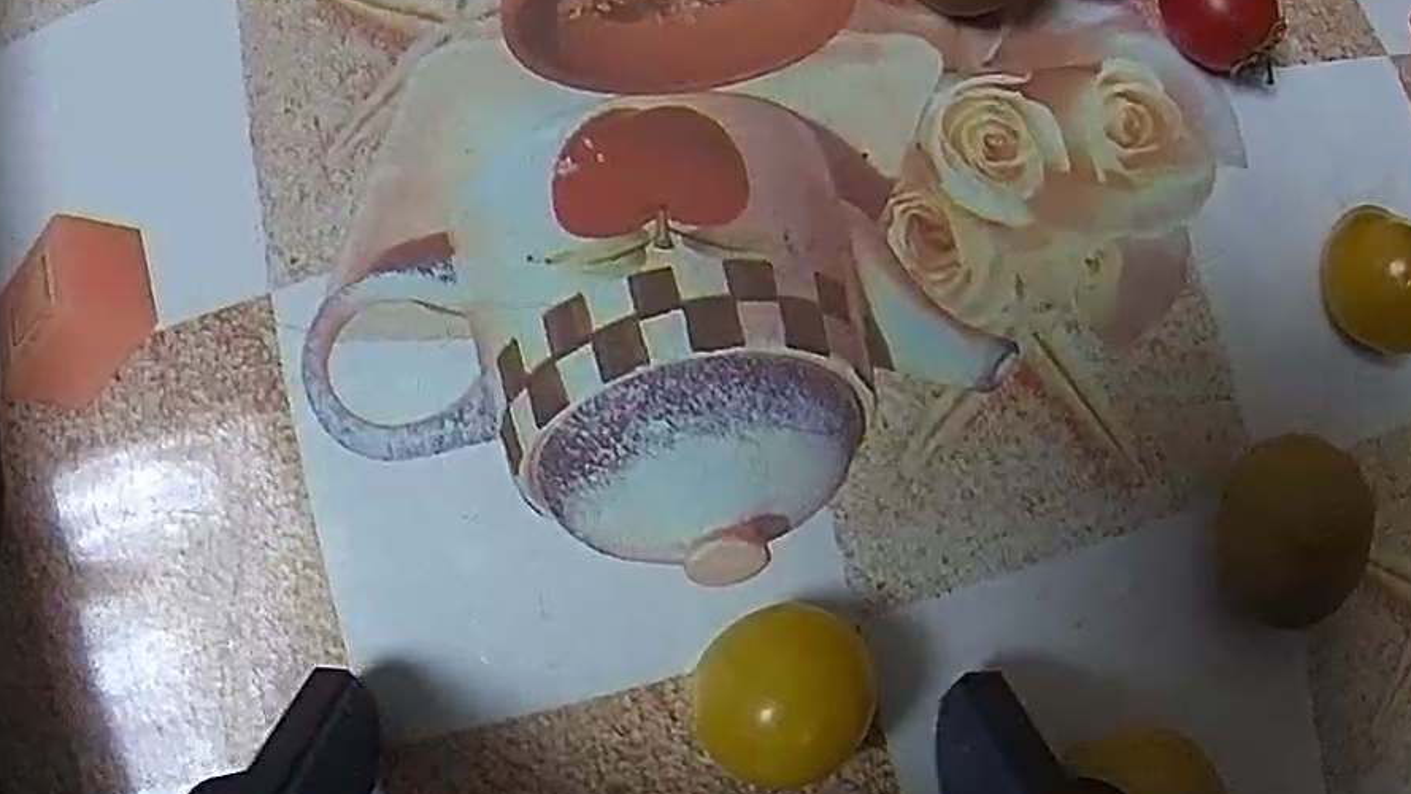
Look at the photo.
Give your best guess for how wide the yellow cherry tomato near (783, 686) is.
2.1cm

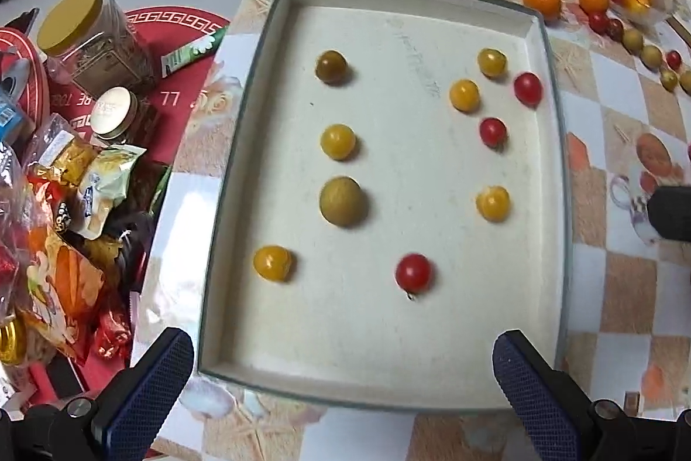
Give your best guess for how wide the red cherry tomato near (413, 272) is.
2.3cm

